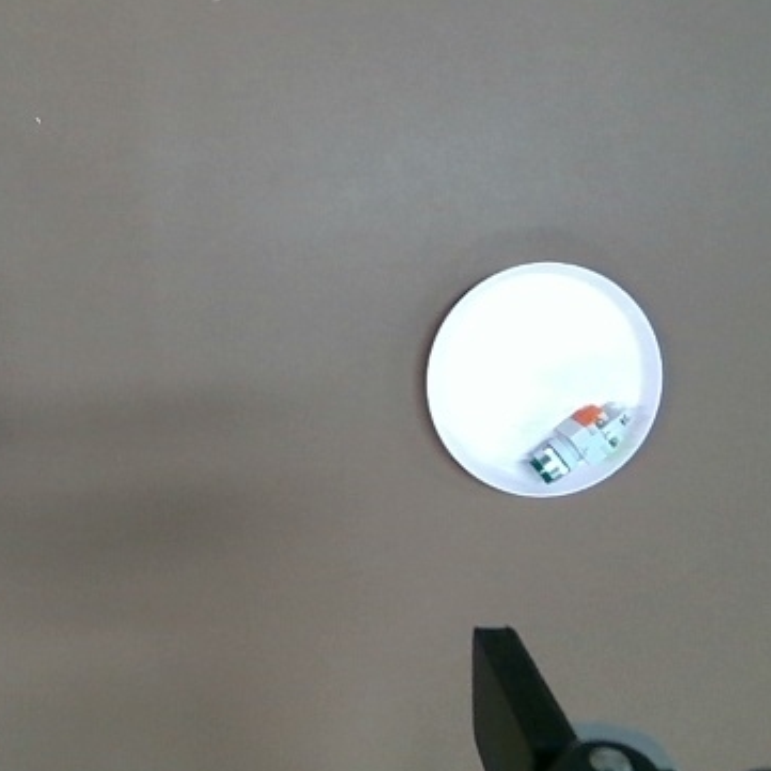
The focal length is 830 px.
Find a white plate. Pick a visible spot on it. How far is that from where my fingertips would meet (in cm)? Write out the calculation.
Where the fingertips would meet: pixel (230, 645), depth ≈ 16.4 cm
White plate: pixel (543, 340), depth ≈ 64.8 cm
Forward = object depth - fingertip depth = 64.8 - 16.4 = 48.4 cm
Right of the fingertips ≈ 21.4 cm
Down from the fingertips ≈ -6.3 cm
Straight-line distance = √(forward² + right² + down²) = √(48.4² + 21.4² + (-6.3)²) = 53.3 cm
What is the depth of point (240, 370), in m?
0.661
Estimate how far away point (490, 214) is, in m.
0.648
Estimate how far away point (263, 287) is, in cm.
65.5
